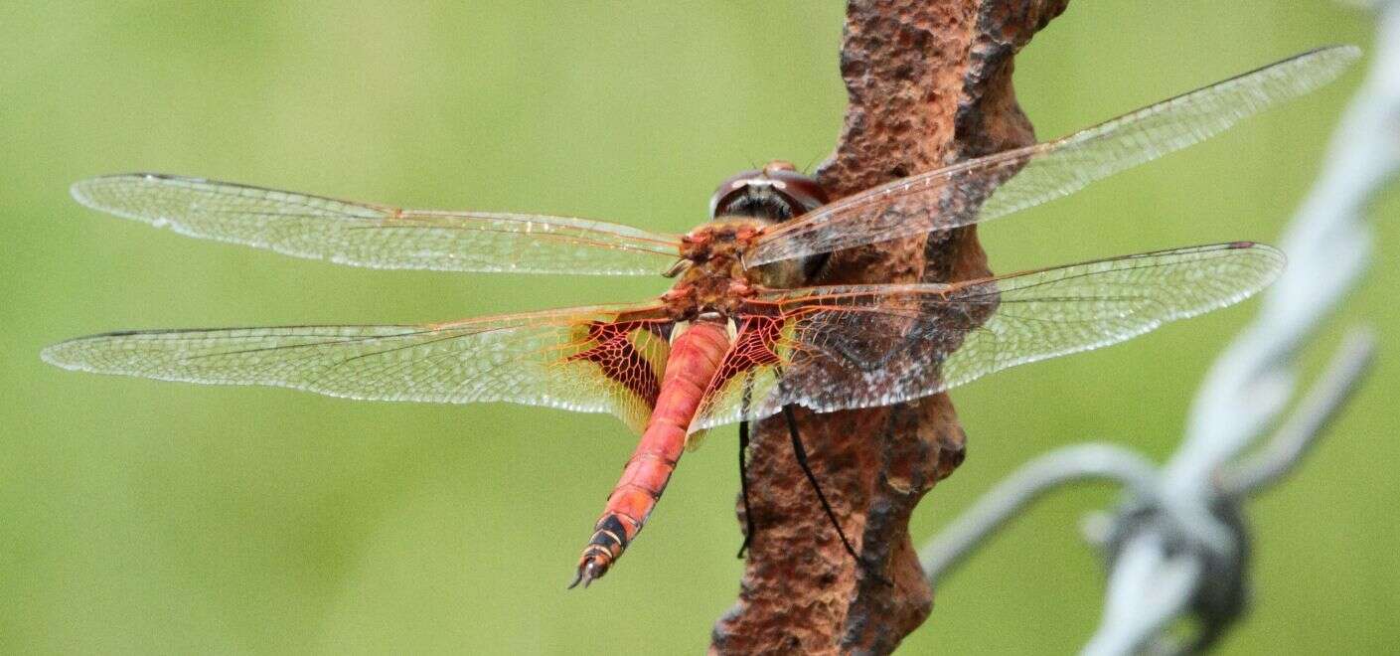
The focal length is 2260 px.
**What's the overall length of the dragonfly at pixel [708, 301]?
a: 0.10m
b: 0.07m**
b

